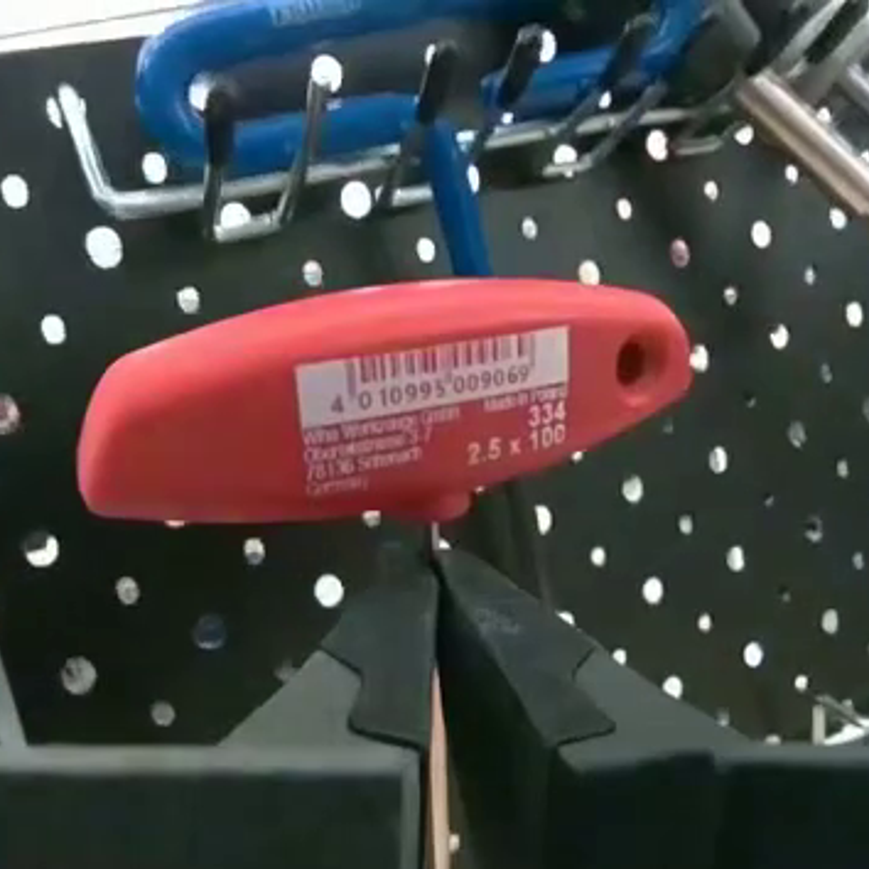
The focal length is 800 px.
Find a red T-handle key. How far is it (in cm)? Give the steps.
Location: (386, 406)
Edge pixels: (88, 404), (680, 395)
Span in the image = sqrt((680 - 88)^2 + (404 - 395)^2) = 592 px
Actual span: about 7.3 cm
Depth = focal length * actual span / span in the image = 800 * 7.3 / 592 = 9.9 cm
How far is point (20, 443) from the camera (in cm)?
14.4
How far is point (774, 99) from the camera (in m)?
0.160
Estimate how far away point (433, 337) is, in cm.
9.0
